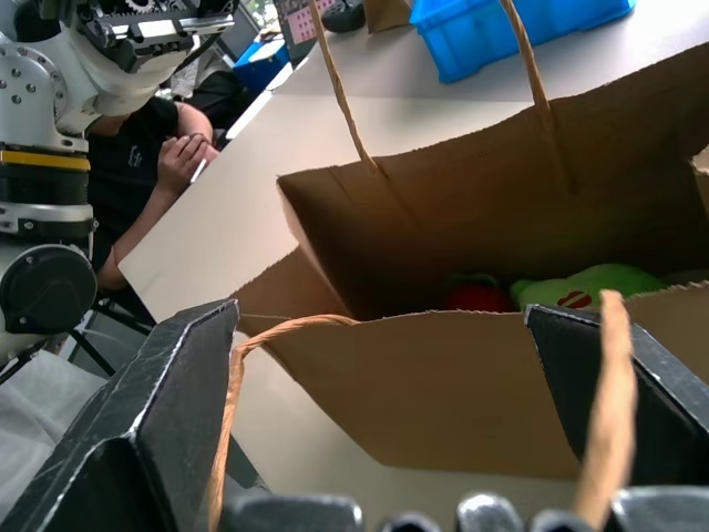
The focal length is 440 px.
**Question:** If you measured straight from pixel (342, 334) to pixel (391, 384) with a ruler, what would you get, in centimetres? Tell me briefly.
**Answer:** The 3D distance between pixel (342, 334) and pixel (391, 384) comes to 3.7 cm.

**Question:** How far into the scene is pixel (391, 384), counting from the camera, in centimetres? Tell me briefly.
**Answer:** The distance between the lens and pixel (391, 384) is 19.2 cm.

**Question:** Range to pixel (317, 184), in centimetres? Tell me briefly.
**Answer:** The distance from the camera to pixel (317, 184) is 24.1 cm.

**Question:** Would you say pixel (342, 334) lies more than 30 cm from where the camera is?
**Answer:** No.

